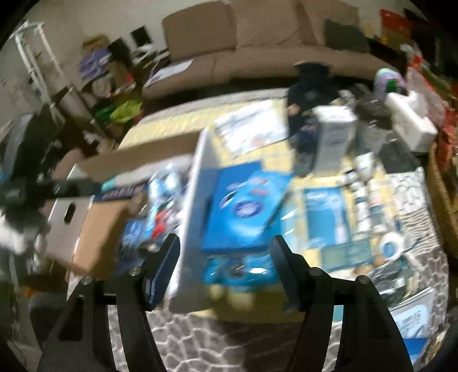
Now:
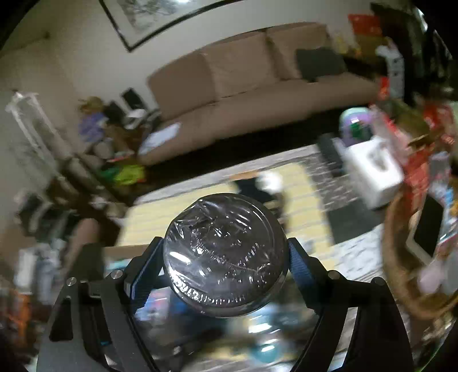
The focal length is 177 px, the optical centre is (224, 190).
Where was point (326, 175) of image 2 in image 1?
hidden
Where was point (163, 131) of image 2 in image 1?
[172, 67]
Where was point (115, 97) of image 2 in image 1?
[124, 34]
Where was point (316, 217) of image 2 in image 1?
hidden
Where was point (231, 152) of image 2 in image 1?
hidden
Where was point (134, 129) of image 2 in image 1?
[141, 62]
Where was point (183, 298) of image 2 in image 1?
moved
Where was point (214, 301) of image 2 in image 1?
moved
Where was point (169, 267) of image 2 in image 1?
moved
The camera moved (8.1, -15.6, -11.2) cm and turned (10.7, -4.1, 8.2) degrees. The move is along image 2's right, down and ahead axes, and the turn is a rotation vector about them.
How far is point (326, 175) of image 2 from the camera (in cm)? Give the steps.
In image 1: hidden, so can't triangulate
Depth ~ 47.7 cm
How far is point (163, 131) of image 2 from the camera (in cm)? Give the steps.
In image 1: (172, 67)
Lens distortion: too large to triangulate
Depth ~ 130.2 cm
